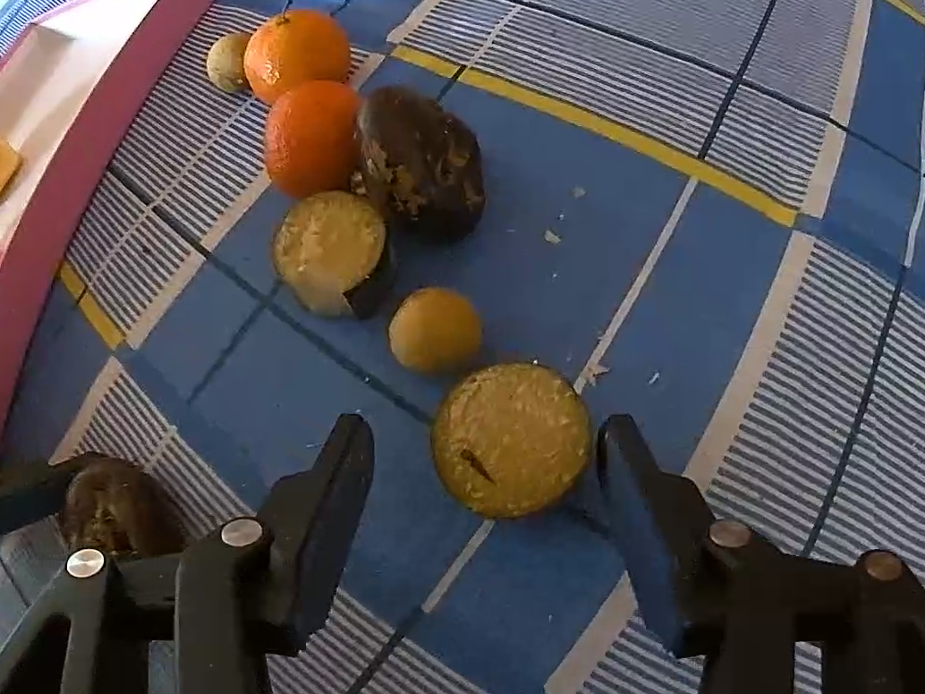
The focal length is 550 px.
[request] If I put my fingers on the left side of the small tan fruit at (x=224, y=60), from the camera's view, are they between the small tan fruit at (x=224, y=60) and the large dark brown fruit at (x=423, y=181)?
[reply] No
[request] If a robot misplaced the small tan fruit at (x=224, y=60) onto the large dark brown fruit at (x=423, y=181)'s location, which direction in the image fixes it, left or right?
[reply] Left
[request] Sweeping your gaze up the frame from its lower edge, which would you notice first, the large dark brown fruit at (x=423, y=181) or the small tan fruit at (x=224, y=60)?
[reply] The large dark brown fruit
